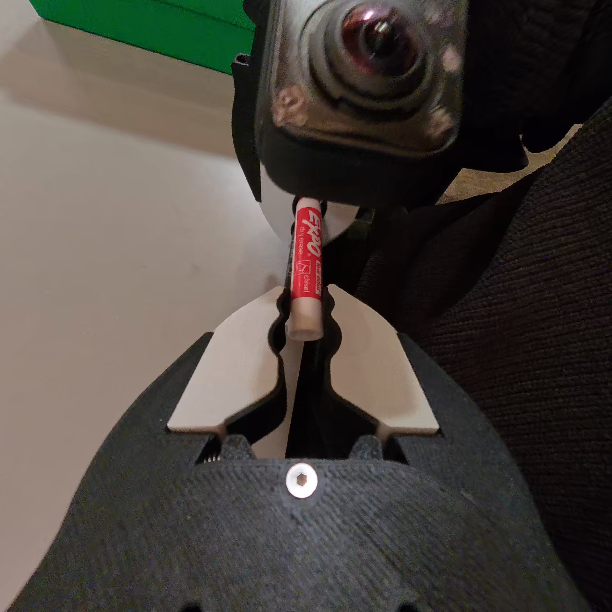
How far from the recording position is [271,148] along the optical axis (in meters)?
0.054

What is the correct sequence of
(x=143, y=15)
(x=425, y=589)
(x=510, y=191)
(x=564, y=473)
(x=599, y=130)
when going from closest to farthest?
1. (x=425, y=589)
2. (x=564, y=473)
3. (x=599, y=130)
4. (x=510, y=191)
5. (x=143, y=15)

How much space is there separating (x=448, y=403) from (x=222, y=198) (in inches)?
10.21

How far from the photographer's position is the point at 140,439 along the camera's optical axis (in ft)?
0.198

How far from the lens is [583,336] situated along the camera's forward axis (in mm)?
135

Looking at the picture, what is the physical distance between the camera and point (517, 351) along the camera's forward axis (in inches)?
5.98

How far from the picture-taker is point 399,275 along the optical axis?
10.02 inches

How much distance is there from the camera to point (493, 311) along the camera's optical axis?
0.166m

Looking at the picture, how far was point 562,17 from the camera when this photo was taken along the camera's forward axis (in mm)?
172

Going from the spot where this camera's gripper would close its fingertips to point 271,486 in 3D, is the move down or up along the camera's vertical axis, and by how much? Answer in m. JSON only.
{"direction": "down", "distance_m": 0.044}

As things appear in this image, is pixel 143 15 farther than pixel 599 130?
Yes

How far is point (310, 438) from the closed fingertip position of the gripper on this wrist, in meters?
0.121

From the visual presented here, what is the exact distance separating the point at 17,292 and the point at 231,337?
0.217 meters

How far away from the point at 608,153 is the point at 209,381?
23.9 centimetres

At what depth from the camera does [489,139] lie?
0.266m

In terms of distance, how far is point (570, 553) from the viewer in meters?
0.131

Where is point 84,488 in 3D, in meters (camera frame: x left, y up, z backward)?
(0.045, -0.037, -0.052)

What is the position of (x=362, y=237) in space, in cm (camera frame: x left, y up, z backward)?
(-6.7, 8.1, -30.4)

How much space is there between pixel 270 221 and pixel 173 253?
101 mm

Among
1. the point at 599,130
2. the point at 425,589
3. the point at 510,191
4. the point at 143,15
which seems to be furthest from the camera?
the point at 143,15

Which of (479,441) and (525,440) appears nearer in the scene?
(479,441)

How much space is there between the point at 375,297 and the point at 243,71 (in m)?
0.194

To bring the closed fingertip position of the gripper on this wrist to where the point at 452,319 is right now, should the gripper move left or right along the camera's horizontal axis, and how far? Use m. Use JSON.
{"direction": "right", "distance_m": 0.106}

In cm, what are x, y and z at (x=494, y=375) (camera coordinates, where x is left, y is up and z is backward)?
(-11.5, -4.3, -15.6)

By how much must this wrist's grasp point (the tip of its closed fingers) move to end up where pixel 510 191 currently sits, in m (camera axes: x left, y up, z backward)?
(-0.179, 0.090, -0.078)

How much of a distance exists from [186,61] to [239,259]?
28.4 centimetres

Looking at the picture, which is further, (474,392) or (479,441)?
(474,392)
